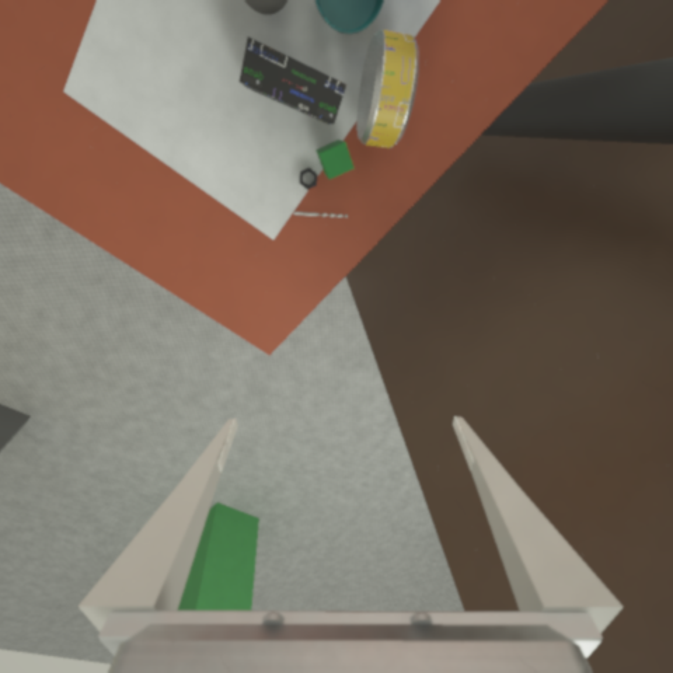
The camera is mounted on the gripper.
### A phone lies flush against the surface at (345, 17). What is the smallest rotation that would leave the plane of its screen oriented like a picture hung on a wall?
About 90°.

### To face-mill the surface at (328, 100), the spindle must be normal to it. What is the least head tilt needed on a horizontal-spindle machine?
About 90°.

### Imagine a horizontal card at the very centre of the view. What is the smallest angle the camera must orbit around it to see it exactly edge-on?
About 58°.

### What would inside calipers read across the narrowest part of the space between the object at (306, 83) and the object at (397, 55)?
About 2cm.

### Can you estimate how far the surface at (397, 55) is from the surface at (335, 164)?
About 9cm.

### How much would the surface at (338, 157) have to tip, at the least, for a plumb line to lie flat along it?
About 90°.

